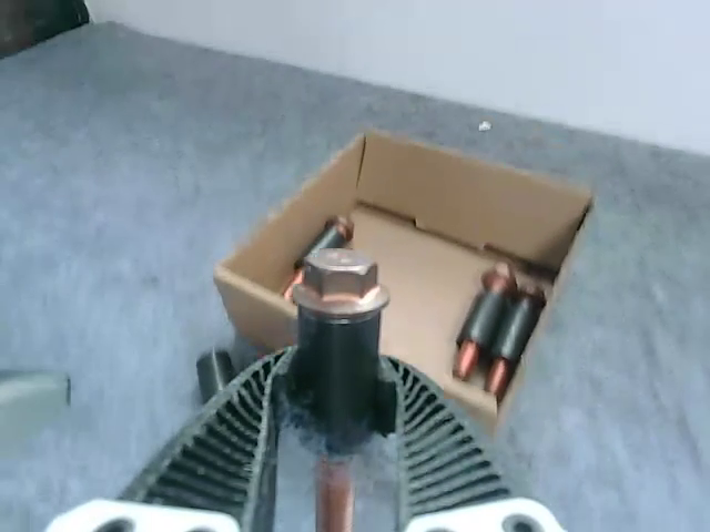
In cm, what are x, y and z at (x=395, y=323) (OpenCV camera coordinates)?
(1.6, 3.3, 28.6)

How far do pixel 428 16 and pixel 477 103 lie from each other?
86mm

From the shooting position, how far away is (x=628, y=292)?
0.297m

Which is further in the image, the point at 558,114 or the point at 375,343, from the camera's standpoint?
the point at 558,114

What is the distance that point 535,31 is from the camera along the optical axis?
398 mm

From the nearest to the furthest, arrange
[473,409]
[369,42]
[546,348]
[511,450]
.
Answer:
[473,409] → [511,450] → [546,348] → [369,42]

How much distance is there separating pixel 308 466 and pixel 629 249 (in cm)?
23.8

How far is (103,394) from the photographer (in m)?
0.265

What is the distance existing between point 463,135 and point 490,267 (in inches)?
6.22

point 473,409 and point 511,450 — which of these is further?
point 511,450

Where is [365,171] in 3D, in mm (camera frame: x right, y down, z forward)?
(-1, -65, 341)

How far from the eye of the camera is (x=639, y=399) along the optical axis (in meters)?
0.248

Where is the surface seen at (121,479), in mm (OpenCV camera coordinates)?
(-114, 99, 232)

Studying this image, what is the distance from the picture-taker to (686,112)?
0.377 m

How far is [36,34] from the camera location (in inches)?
24.86

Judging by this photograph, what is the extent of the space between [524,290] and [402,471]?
0.692 feet

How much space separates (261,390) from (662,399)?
22.4cm

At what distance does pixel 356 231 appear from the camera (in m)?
0.344

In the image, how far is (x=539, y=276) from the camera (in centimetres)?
30.8

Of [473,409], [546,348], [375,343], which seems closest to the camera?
[375,343]

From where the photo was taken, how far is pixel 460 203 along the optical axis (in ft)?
1.036

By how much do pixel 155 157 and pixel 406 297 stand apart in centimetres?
26.3

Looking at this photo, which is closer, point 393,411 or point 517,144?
point 393,411
